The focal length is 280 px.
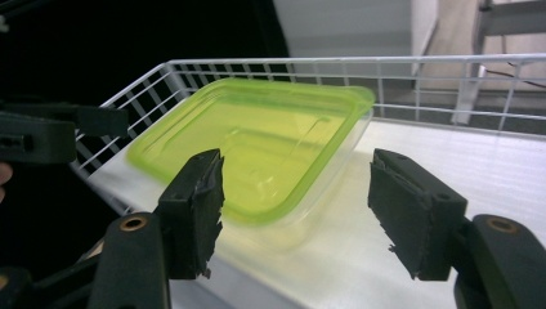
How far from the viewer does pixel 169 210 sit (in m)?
0.068

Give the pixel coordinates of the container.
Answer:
(258, 146)

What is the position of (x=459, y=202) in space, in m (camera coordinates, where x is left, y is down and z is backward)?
(-0.044, 0.012, -0.066)

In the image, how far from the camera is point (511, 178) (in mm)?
176

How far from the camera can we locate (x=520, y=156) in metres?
0.184

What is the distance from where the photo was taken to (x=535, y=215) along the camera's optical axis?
15.7 cm

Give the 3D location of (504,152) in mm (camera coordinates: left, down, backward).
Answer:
(-157, -1, -189)

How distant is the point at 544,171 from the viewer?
0.568 ft

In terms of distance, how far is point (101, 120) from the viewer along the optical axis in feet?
0.765

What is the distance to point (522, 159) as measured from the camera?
0.183 metres

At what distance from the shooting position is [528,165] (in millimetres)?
178
